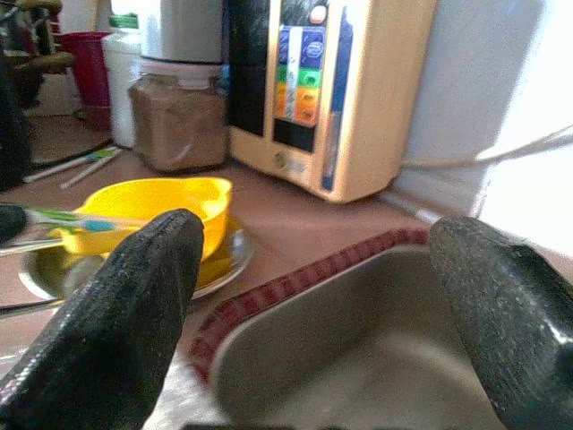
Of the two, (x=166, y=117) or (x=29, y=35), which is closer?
(x=166, y=117)

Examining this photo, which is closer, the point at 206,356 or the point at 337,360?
the point at 206,356

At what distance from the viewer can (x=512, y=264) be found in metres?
0.07

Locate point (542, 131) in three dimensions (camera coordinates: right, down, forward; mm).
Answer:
(280, -85, 383)

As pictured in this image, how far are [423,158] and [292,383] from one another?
332 mm

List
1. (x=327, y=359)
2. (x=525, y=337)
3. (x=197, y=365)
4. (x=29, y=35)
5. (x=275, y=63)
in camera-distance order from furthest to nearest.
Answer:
(x=29, y=35), (x=275, y=63), (x=327, y=359), (x=197, y=365), (x=525, y=337)

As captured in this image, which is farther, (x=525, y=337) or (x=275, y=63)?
(x=275, y=63)

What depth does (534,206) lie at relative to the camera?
1.316ft

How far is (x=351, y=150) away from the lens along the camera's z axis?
38.6 centimetres

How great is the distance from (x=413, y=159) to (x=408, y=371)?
27.4 cm

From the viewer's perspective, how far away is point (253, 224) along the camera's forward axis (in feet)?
1.28

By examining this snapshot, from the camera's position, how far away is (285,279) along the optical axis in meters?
0.31

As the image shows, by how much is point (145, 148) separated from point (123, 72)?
13.4cm

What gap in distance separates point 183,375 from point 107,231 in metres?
0.12

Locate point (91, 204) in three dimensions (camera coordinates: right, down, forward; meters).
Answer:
(-0.153, -0.004, 0.284)

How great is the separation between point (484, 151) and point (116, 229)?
0.41 m

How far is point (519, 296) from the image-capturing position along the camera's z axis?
0.219ft

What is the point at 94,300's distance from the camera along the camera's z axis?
0.06 m

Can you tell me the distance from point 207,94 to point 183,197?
0.645ft

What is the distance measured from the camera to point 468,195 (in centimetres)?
45.2

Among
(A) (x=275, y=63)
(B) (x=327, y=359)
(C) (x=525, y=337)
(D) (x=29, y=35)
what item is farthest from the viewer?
(D) (x=29, y=35)

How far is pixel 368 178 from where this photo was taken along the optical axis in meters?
0.42

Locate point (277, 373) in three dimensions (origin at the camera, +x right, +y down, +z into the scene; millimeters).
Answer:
(-5, 149, 324)
